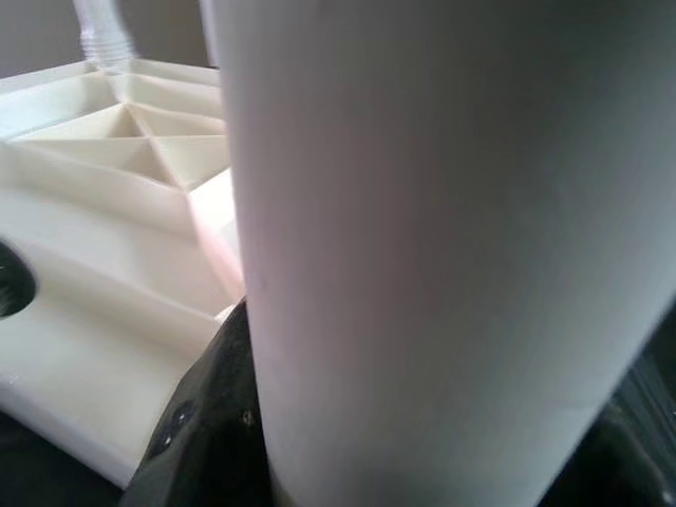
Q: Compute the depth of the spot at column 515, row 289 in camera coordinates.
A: From the viewpoint of this photo, the spot at column 515, row 289 is 49 mm away.
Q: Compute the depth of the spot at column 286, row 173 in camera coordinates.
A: From the viewpoint of this photo, the spot at column 286, row 173 is 52 mm away.
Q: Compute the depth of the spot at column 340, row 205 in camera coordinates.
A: From the viewpoint of this photo, the spot at column 340, row 205 is 48 mm away.
